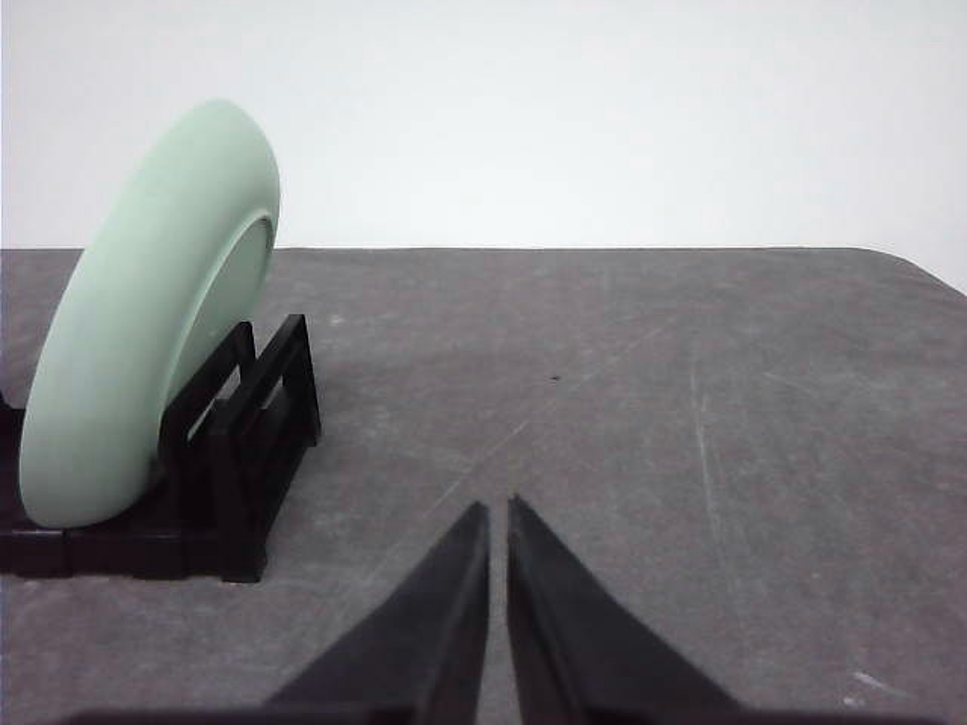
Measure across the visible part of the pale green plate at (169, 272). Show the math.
True size ≈ 17.4 cm
Edge pixels: (30, 515), (256, 127)
Size in the image = sqrt((256 - 30)^2 + (515 - 127)^2) = 449 px
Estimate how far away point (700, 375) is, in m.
0.473
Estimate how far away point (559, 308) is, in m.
0.577
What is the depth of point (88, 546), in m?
0.296
